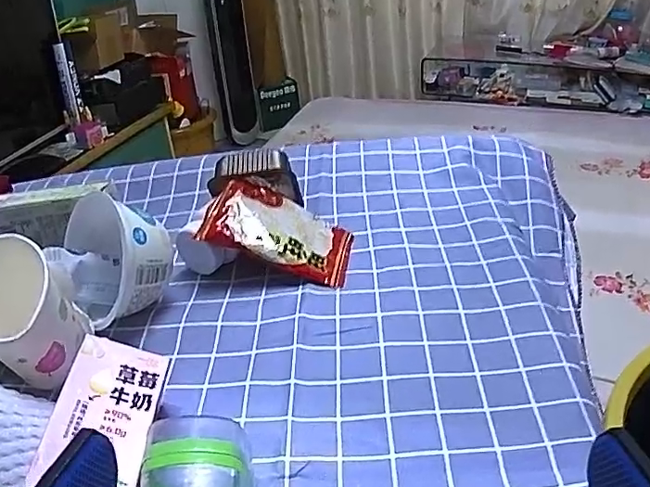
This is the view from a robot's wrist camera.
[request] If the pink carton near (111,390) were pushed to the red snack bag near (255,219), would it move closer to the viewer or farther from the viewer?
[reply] farther
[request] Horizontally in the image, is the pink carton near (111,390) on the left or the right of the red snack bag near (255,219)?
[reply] left
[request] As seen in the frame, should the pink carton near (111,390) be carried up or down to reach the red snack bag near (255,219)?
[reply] up
